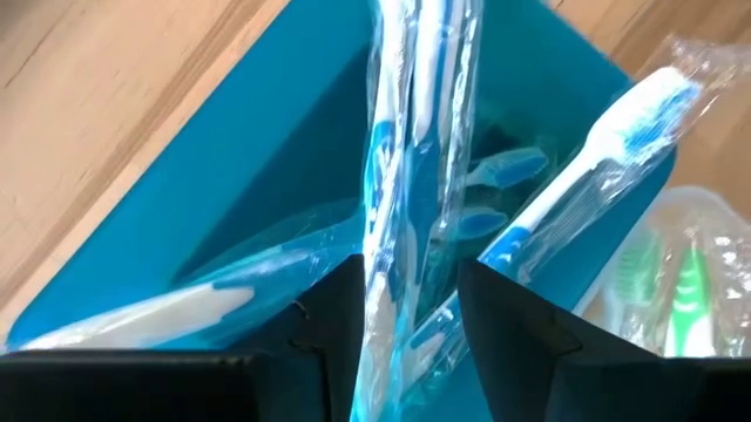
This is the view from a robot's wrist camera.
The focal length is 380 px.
[request] so is the toothbrushes @ (621, 129) left of the tool tip or what
[reply] nope
[request] If the jaws kept going straight ahead, would they pass within 1.1 inches of the blue bin @ (245, 152)?
[reply] nope
[request] how far up or down should you move the gripper, in its own frame, to line up on the toothbrushes @ (621, 129)?
[reply] up 1.6 inches
[request] How far does the hand have to reach forward to get level with the blue bin @ (245, 152)?
[reply] 1.9 inches
[request] Ignoring left-right and up-down, how far ahead of the fingers along the tool axis is the toothbrushes @ (621, 129)?
[reply] 0.9 inches
